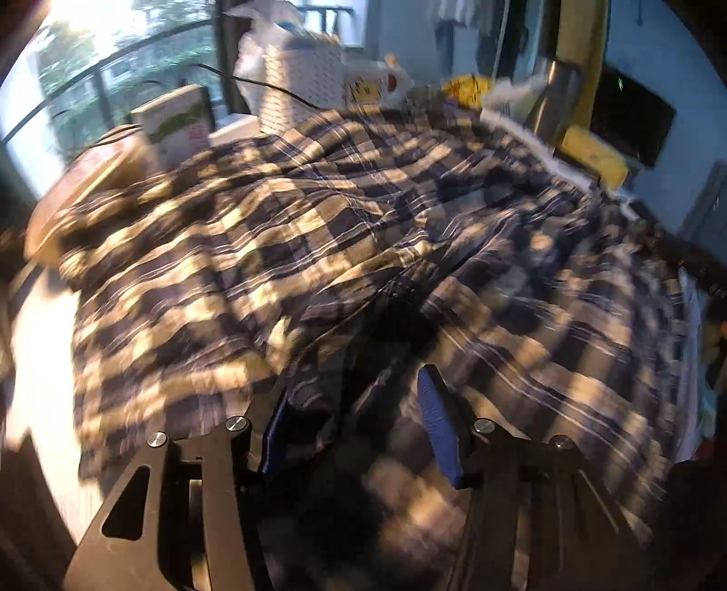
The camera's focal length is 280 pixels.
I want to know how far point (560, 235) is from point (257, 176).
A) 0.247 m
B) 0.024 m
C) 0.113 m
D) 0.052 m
A
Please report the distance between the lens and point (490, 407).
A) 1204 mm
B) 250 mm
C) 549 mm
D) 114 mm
D
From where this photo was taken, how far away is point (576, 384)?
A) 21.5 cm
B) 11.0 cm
B
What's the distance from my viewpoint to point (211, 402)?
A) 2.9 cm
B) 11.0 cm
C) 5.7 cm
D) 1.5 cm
B
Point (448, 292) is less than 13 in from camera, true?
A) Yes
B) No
A
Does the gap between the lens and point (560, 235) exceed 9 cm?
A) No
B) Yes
B
